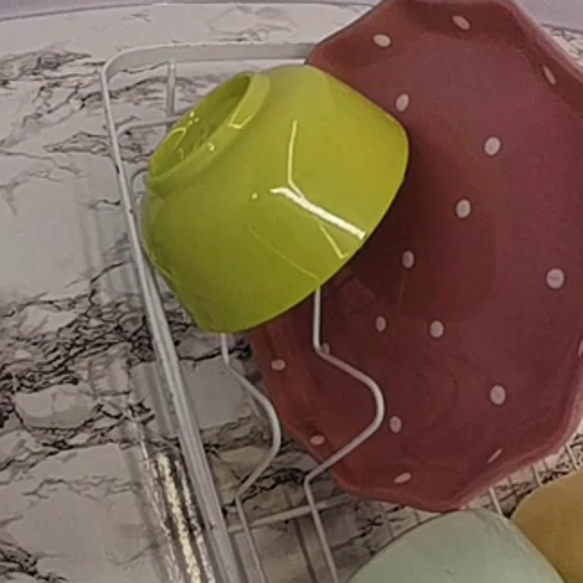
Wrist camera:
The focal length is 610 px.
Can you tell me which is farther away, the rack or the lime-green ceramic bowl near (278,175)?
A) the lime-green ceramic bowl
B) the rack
B
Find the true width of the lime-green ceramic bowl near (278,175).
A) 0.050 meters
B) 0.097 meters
B
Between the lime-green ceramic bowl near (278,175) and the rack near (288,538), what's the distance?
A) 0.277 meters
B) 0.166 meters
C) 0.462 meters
B
